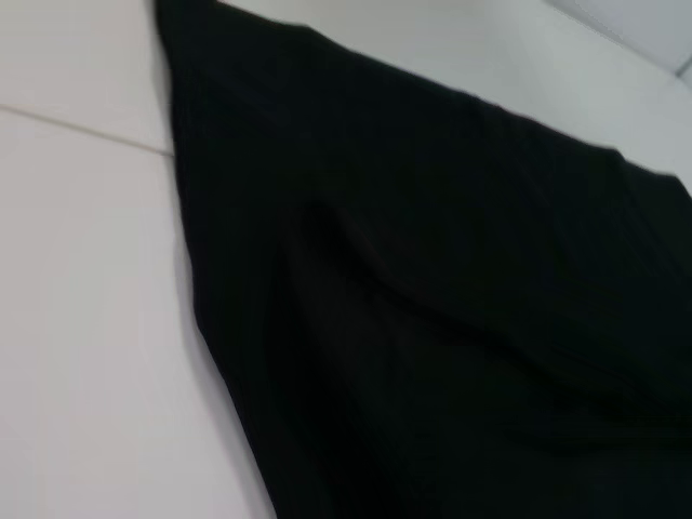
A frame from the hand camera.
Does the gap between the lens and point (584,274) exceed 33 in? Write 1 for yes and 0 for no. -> 0
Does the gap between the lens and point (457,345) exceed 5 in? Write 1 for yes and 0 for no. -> 1
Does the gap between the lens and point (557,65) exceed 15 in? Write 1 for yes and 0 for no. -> 1
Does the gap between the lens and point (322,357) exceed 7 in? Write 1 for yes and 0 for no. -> 1
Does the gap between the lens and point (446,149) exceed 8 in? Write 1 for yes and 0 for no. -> 1
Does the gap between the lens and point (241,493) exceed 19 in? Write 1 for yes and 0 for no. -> 0
